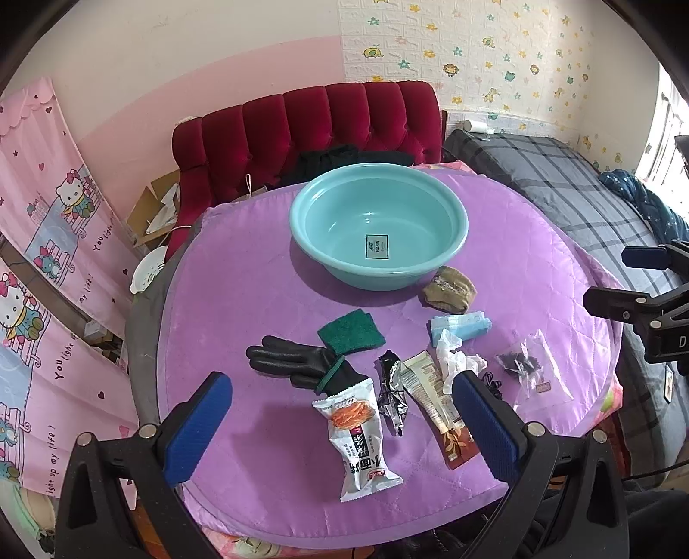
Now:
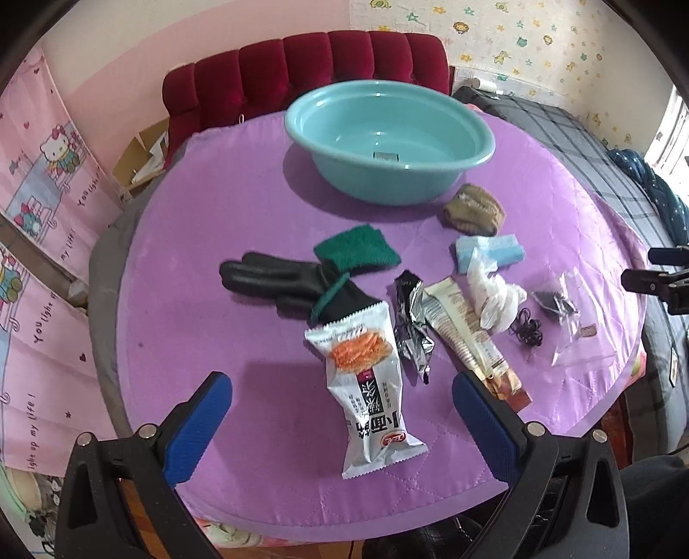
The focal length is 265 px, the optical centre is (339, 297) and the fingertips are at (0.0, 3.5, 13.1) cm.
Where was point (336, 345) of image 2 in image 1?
[334, 411]
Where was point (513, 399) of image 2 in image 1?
[470, 446]
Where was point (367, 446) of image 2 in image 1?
[358, 479]
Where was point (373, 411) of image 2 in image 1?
[362, 455]
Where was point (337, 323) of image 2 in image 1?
[335, 396]
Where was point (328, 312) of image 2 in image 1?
[329, 388]
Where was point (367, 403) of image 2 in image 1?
[357, 450]
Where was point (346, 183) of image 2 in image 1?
[341, 276]
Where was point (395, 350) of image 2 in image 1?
[377, 413]
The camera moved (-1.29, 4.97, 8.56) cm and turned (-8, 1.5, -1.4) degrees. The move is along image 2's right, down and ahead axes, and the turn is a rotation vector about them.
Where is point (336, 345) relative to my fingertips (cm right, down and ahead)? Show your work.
Same point in image 1: (334, 411)
Lens distortion: too large to triangulate
Depth by eye ≈ 20.3 cm
Right of the camera = (x − centre x) × depth ÷ focal length = (336 − 339) × 20.3 ÷ 265 = -0.2 cm
Down from the camera = (y − centre y) × depth ÷ focal length = (345 − 297) × 20.3 ÷ 265 = 3.7 cm
Offset = (right, down, depth) − fingertips = (-0.2, 3.7, 20.3) − (0.0, 3.5, 13.1) = (-0.2, 0.2, 7.2) cm
Between the fingers? no
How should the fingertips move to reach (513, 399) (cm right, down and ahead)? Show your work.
Same point in image 1: (470, 446)
Lens distortion: too large to triangulate
Depth by eye ≈ 19.4 cm
Right of the camera ≈ 16.1 cm
Down from the camera ≈ 9.4 cm
Offset = (right, down, depth) − fingertips = (16.1, 9.4, 19.4) − (0.0, 3.5, 13.1) = (16.1, 5.9, 6.3) cm
Between the fingers? no
